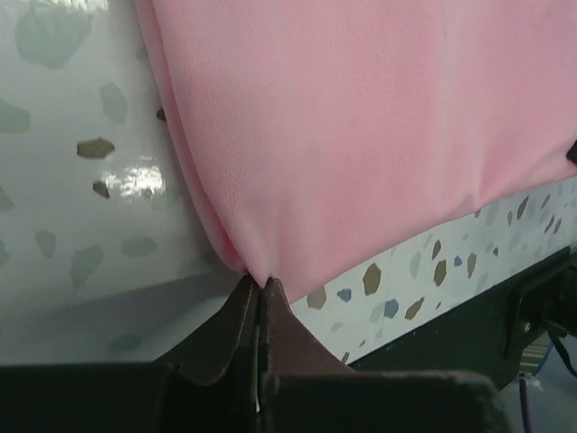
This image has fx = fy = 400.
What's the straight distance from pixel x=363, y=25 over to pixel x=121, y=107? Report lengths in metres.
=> Approx. 0.096 metres.
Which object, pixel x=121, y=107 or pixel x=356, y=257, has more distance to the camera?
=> Pixel x=356, y=257.
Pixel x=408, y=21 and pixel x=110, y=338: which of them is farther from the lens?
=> Pixel x=408, y=21.
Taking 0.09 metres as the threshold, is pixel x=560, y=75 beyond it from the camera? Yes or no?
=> Yes.
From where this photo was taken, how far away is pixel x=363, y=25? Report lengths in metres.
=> Approx. 0.153 metres.
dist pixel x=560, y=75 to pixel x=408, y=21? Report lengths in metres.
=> Approx. 0.104 metres.
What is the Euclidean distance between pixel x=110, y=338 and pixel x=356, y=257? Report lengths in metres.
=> Approx. 0.100 metres.
